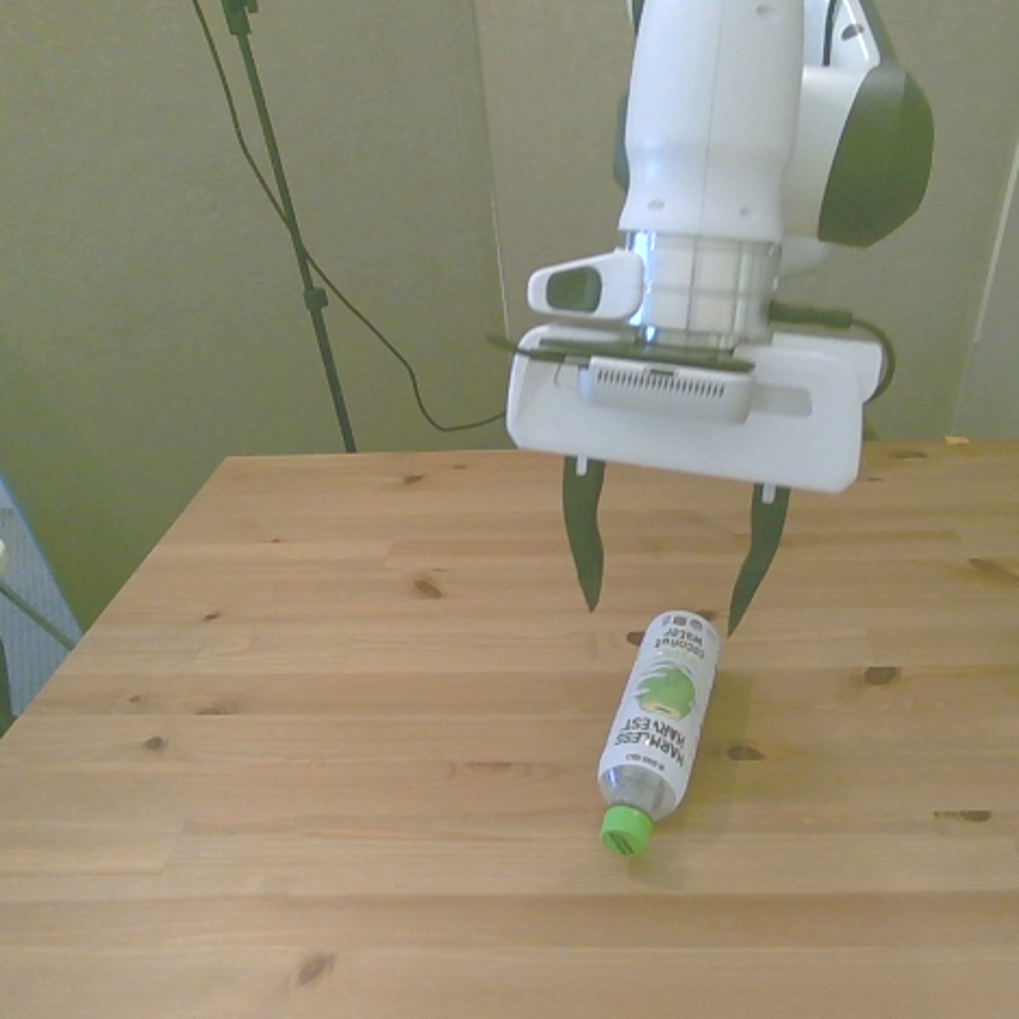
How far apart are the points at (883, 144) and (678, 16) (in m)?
0.14
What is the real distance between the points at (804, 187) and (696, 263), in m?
0.11
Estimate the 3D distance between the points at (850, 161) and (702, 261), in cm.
12.4
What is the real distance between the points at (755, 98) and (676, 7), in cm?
5.5
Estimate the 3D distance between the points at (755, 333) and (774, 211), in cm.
6.0
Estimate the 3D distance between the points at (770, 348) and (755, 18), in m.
0.15
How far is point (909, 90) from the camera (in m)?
0.47
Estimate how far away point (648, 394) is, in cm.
46.6
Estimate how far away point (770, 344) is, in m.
0.44
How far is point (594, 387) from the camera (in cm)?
47.4
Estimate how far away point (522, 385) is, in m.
0.48
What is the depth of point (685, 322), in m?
0.42
